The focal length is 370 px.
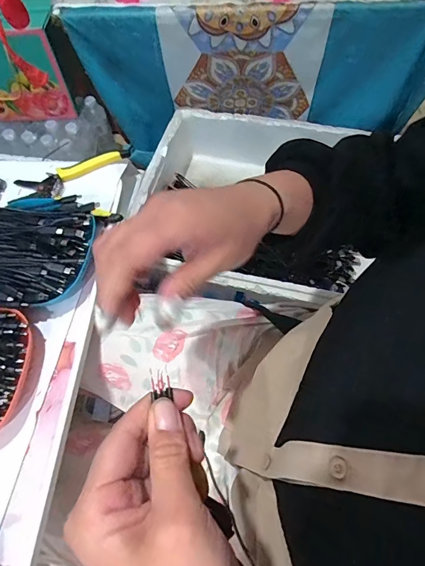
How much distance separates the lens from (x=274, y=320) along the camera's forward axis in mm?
440

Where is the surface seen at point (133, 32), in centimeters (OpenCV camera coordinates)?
(-15.0, -47.4, 66.4)

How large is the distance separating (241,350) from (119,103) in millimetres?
670

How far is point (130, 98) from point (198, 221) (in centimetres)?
73.1

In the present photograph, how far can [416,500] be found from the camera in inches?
8.00

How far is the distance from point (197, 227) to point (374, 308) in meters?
0.142

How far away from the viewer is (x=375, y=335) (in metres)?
0.265

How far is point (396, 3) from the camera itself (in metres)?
0.622

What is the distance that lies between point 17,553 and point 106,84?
80.6 cm

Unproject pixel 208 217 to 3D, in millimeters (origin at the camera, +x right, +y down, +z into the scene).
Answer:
(-3, -40, 222)

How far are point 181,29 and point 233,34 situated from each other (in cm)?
9.8

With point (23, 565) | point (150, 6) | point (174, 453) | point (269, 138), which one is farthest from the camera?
point (269, 138)

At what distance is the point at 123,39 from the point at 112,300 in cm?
68.6

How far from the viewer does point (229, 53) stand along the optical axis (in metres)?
0.706

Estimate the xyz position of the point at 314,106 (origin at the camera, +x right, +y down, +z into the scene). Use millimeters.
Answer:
(228, -399, 825)

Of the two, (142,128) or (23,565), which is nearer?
(23,565)

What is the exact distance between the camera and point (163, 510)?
17.3 cm

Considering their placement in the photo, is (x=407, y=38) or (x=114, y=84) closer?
(x=407, y=38)

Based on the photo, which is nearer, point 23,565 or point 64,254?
point 23,565

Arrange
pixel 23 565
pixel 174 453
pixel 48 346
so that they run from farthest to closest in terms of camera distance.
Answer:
1. pixel 48 346
2. pixel 23 565
3. pixel 174 453

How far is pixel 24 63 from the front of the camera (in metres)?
0.436

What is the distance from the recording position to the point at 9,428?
360 millimetres

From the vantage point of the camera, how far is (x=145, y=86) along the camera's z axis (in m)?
0.785
